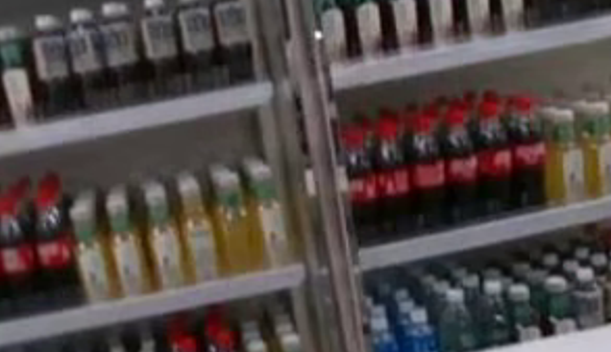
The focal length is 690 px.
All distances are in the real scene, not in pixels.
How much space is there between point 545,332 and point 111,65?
3.390ft

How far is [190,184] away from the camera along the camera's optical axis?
132.4 centimetres

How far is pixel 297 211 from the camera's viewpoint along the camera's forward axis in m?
1.323

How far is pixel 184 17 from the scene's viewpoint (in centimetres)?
129.8

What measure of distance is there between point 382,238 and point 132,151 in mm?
603

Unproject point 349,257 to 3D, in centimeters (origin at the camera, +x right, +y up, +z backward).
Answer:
(7.5, -14.9, -127.2)

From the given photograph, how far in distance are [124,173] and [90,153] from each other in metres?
0.091

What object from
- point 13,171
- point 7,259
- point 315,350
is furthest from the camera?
point 13,171

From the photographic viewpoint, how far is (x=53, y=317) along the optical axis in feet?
4.025

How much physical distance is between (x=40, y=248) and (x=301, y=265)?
0.499 metres

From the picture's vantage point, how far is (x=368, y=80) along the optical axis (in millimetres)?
1368

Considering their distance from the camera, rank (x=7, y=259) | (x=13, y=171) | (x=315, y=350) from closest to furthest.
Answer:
1. (x=7, y=259)
2. (x=315, y=350)
3. (x=13, y=171)

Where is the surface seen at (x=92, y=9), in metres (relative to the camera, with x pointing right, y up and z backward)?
(-0.478, 0.374, -1.516)

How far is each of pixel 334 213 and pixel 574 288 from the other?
569 mm

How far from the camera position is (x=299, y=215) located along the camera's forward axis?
1.326m

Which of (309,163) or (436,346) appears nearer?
(309,163)

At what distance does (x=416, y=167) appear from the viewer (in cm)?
140.7

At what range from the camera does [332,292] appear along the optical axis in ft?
4.193

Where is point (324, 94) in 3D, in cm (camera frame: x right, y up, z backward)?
(2.8, 14.1, -123.9)

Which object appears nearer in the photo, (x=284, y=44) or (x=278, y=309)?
(x=284, y=44)

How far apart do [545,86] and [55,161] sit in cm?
119.9

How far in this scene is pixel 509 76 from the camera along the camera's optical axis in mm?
1777
